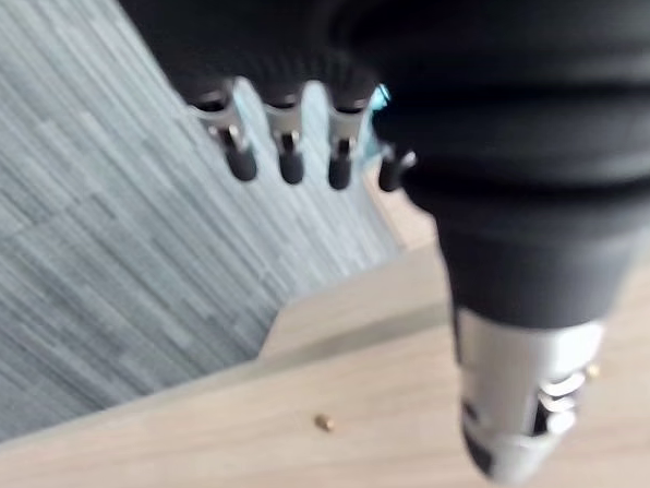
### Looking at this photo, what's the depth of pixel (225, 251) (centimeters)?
Roughly 103.3 cm.

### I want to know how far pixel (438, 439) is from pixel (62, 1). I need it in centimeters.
Roughly 128.9 cm.

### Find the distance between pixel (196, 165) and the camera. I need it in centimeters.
Roughly 108.4 cm.

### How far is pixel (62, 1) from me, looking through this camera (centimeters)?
Roughly 89.4 cm.

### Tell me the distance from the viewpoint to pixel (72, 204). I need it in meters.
Roughly 0.712 m.

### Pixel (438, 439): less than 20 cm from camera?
Yes.

